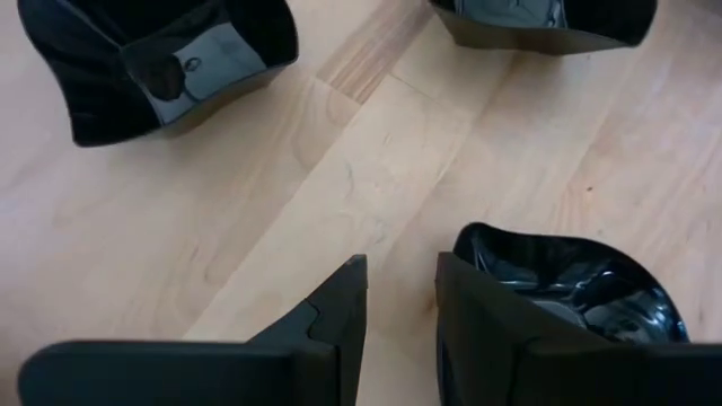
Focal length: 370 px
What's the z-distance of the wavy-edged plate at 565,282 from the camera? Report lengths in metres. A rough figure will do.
0.13 metres
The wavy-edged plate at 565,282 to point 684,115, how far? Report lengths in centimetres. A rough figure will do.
11 centimetres
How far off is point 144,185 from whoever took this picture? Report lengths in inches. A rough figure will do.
6 inches
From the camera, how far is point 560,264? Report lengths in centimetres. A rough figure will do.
13 centimetres
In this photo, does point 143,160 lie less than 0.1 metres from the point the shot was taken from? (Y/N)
N
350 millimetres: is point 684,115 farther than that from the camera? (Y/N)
N
